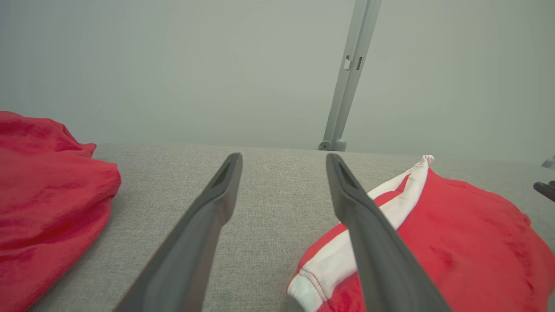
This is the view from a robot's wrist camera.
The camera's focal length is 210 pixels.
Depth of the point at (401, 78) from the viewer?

24.3 inches

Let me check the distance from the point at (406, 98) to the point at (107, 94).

34.2 inches

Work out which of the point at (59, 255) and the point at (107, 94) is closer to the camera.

the point at (59, 255)

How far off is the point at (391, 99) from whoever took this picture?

25.6 inches

